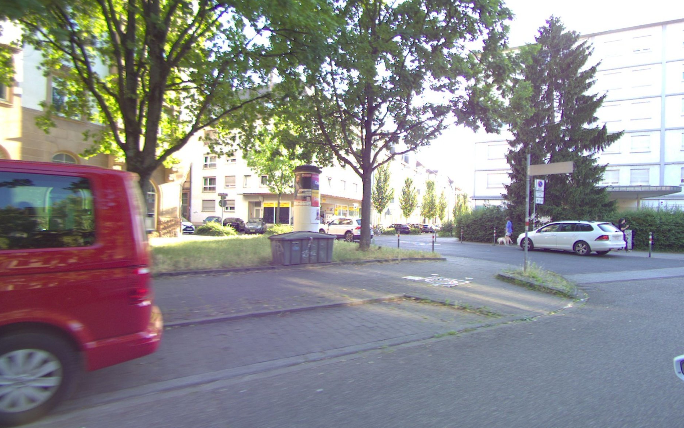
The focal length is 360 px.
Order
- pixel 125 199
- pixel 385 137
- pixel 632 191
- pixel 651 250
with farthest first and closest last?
pixel 632 191 → pixel 651 250 → pixel 385 137 → pixel 125 199

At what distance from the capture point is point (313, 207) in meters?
19.4

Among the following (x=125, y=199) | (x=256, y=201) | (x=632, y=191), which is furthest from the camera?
(x=256, y=201)

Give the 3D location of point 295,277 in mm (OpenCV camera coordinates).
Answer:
(-1051, 1381, 8168)

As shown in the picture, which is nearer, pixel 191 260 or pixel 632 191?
pixel 191 260

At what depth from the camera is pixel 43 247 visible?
2735mm

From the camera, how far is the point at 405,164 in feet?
224

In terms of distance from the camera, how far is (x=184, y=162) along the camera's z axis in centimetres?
2337

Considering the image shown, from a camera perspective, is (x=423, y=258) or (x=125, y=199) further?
(x=423, y=258)

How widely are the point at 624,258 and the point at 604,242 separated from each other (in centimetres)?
129

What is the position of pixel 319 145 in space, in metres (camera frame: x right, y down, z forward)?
(-1.00, -2.90, 15.82)

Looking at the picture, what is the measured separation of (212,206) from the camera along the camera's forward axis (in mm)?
43787

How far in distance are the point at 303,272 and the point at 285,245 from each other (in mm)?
1030

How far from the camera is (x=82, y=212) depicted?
9.47ft

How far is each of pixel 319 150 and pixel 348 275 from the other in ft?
33.2

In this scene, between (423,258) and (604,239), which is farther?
(604,239)

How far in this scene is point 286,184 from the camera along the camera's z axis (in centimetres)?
3399

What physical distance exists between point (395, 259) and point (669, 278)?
754 cm

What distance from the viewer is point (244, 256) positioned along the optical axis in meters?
9.83

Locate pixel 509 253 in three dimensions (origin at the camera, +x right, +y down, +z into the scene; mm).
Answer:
(7260, 1623, 15649)

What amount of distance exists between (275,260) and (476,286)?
16.7 ft

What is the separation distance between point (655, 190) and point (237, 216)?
39.0 meters

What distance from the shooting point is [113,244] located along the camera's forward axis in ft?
9.75
